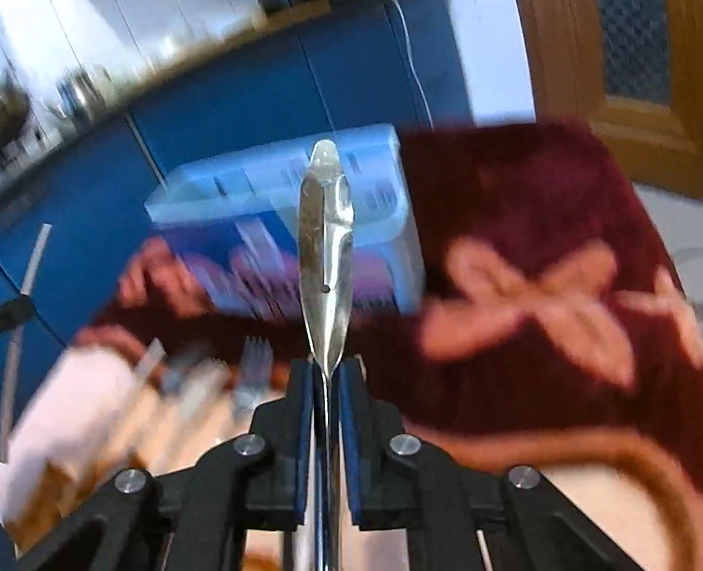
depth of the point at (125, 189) That's 25.9 in.
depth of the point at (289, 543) That's 6.5 in.
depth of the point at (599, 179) That's 12.0 in.
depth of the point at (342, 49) That's 36.5 in.
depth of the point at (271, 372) That's 10.2 in.
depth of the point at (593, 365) That's 7.6 in.
